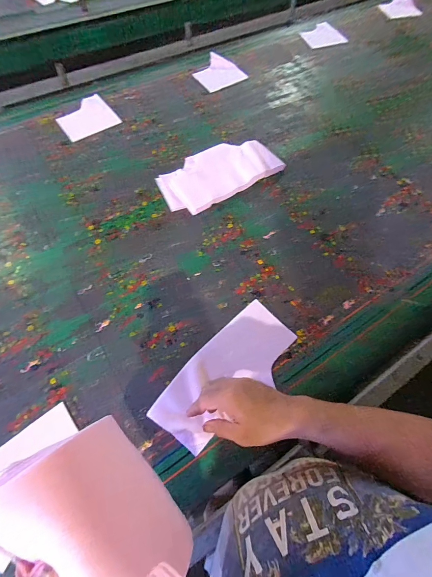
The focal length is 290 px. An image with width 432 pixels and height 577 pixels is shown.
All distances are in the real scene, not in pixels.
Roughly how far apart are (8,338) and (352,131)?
3.577 feet

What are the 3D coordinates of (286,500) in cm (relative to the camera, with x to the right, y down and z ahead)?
(8.6, 25.8, 35.7)

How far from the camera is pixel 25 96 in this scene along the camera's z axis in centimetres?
97.6

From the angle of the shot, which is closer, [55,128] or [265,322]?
[265,322]

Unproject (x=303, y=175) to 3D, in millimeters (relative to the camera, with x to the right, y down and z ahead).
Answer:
(251, -324, 842)

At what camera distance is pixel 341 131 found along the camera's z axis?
94.2 cm

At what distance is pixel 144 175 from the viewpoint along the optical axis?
0.816 metres

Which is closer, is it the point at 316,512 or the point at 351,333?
the point at 316,512

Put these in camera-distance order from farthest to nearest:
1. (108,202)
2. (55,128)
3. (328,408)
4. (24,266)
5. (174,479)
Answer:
(55,128), (108,202), (24,266), (174,479), (328,408)

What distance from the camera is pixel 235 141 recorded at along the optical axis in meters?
0.872

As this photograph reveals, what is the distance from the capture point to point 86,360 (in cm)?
59.7

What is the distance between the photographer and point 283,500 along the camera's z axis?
1.185ft

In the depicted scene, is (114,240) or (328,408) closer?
(328,408)

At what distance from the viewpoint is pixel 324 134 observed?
924mm

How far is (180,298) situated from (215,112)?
67.0cm

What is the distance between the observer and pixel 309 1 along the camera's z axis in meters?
1.285

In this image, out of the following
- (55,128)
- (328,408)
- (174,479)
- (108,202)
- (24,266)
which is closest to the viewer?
(328,408)

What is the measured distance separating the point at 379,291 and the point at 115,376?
2.034 ft

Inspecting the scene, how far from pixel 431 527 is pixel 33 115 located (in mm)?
1233

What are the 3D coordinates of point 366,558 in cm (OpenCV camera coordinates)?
(12.6, 22.4, 24.4)

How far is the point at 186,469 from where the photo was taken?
20.40 inches

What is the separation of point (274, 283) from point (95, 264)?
42.2cm

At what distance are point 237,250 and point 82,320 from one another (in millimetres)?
388
